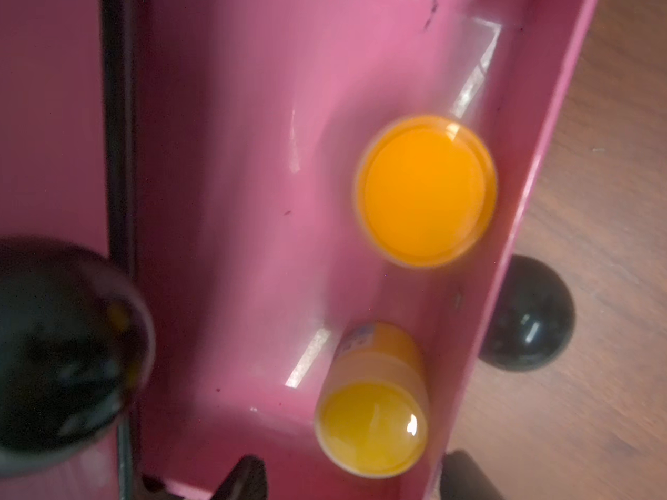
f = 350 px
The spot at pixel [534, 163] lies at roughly 9cm from the camera.
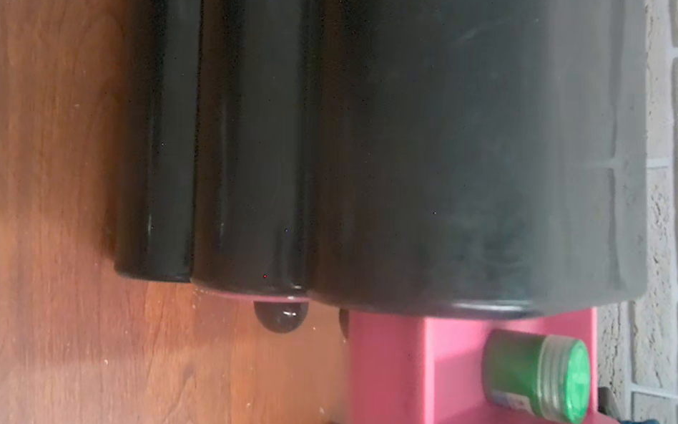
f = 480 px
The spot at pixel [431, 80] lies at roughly 12cm from the camera.
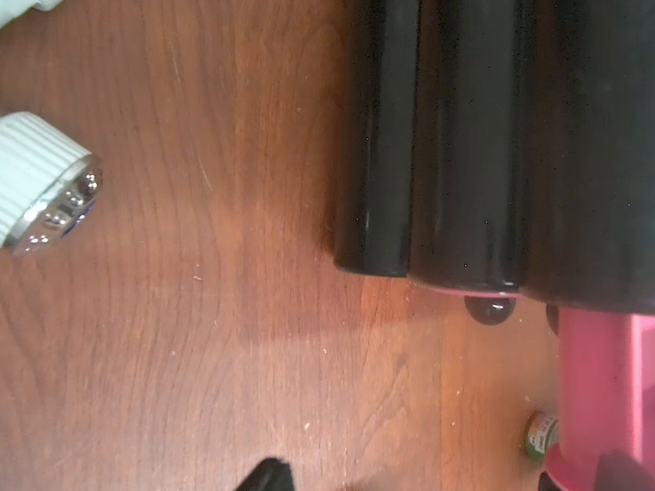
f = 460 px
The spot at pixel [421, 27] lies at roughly 18cm from the camera.
